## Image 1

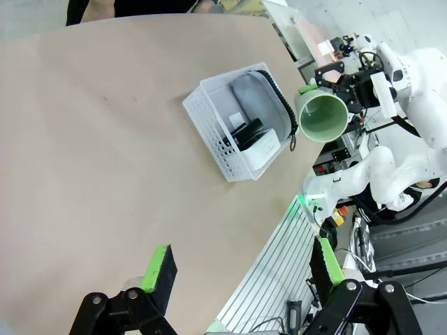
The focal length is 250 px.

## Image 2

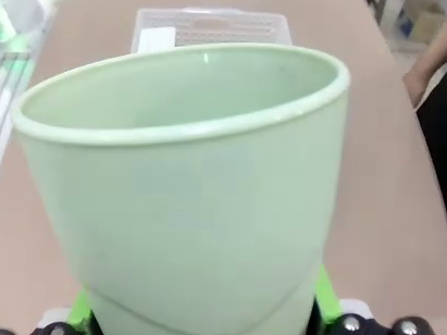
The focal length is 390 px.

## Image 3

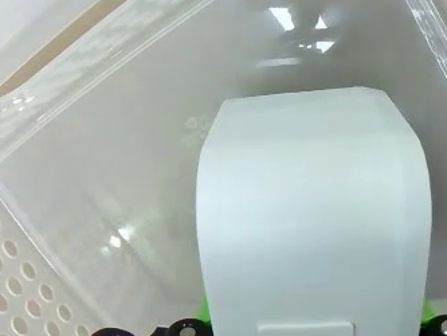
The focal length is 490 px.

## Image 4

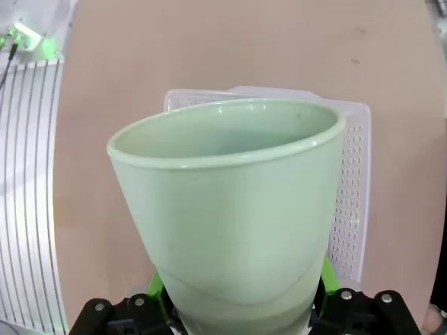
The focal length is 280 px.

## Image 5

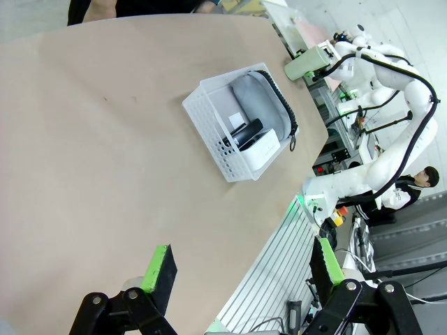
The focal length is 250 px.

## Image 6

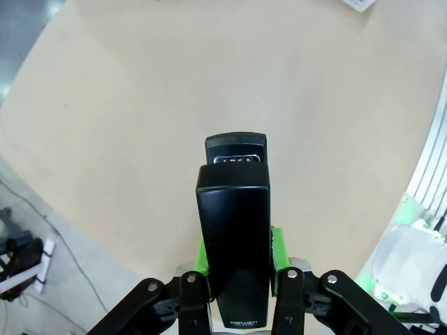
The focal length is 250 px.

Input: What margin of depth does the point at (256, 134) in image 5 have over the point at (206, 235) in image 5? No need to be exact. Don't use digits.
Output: five inches
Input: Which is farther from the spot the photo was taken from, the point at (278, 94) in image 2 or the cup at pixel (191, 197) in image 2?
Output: the point at (278, 94) in image 2
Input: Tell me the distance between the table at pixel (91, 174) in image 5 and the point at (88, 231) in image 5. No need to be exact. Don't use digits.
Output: three inches
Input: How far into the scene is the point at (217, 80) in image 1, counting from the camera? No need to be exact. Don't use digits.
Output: twenty inches
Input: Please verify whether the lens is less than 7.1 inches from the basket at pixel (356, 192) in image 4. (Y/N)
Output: N
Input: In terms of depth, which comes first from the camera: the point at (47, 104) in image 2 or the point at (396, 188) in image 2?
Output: the point at (47, 104) in image 2
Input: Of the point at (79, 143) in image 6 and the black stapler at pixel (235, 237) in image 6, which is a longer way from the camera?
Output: the point at (79, 143) in image 6
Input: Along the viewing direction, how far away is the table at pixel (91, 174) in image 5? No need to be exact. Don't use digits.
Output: thirteen inches
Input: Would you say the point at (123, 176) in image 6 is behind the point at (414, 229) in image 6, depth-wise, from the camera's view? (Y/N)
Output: N
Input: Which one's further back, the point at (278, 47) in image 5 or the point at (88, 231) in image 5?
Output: the point at (278, 47) in image 5
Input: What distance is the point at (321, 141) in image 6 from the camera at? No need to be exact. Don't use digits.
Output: eleven inches
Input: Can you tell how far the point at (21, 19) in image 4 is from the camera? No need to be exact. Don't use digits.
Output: fourteen inches
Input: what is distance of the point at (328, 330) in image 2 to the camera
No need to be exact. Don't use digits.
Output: four inches
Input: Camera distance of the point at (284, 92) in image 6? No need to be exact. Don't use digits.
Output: eleven inches
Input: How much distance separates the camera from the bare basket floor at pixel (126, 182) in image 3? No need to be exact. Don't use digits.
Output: seven inches
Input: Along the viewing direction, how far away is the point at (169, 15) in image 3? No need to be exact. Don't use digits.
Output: six inches
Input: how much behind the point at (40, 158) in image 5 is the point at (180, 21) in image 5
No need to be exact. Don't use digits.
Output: eleven inches
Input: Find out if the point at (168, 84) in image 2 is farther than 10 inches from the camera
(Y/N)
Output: N
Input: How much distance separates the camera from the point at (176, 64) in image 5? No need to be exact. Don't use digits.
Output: twenty inches
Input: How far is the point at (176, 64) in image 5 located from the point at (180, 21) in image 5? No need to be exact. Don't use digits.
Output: six inches
